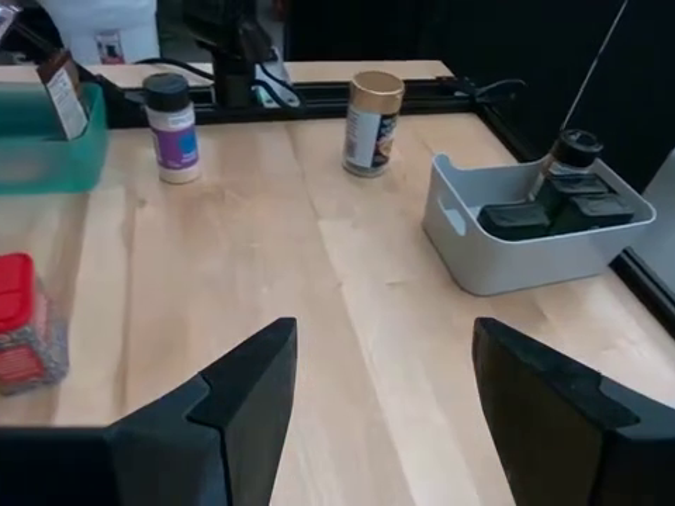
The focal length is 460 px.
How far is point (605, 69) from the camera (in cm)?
146.0
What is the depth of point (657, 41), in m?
1.425
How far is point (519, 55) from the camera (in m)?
1.369
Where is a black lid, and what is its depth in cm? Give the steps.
Location: (165, 86)
Opposite edges: (144, 92), (189, 92)
Span in pixels = 189 - 144 = 45 px
Actual span ≈ 4.2 cm
Distance from the camera = focal length · actual span / span in pixels = 460 · 4.2 / 45 = 42.9 cm
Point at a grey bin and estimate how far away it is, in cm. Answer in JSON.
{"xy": [497, 266], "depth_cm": 41.6}
